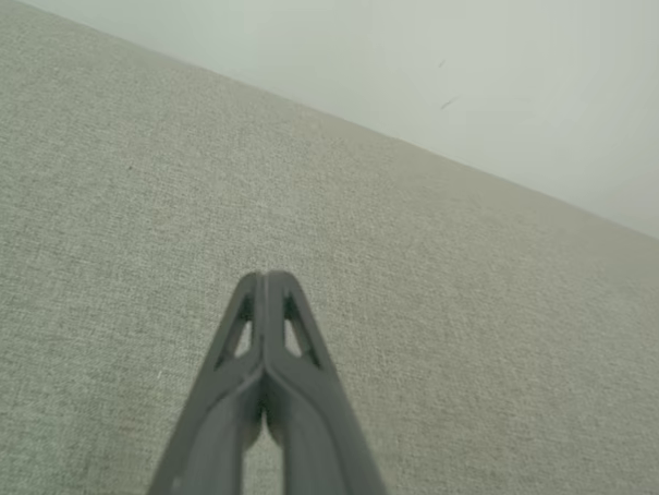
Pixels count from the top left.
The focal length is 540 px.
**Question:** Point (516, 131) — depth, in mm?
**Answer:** roughly 589mm

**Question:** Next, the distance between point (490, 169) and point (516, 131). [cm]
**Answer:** roughly 4.9cm

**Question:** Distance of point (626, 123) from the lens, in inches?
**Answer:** roughly 23.5in

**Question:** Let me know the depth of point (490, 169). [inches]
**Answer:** roughly 24.2in

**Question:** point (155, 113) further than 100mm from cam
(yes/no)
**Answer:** yes

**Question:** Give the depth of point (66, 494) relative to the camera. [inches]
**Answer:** roughly 5.5in

